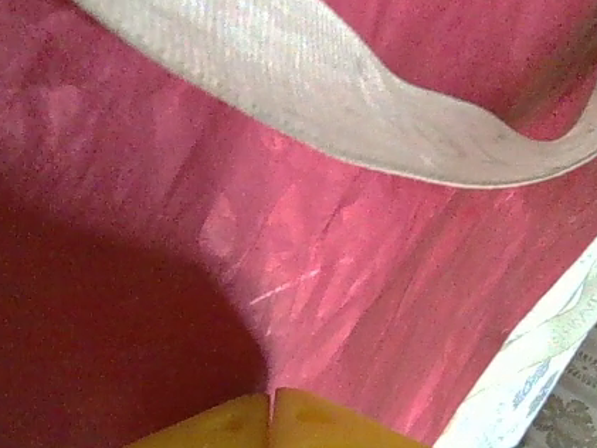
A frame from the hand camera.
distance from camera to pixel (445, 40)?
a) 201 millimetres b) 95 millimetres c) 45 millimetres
b
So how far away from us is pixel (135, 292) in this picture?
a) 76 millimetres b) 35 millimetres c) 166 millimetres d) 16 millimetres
a
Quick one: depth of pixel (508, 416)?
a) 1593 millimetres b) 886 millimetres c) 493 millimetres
c
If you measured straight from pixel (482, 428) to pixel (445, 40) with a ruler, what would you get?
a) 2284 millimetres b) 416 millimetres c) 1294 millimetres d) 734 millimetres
b
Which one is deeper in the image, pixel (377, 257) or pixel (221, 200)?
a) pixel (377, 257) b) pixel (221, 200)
a
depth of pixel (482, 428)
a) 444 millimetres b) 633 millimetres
a
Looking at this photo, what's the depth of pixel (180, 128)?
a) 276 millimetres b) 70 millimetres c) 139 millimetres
b
